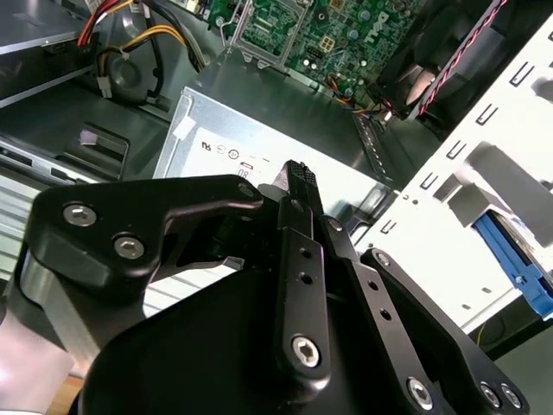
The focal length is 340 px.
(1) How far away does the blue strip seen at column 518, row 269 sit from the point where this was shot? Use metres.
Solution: 0.297
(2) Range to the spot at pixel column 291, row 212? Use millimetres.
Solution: 117
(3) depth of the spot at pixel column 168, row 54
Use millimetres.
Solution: 322
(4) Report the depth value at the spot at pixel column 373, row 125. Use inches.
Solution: 12.7
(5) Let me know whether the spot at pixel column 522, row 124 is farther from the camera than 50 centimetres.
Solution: No
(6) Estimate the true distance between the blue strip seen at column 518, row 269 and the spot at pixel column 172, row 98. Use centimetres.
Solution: 36.0
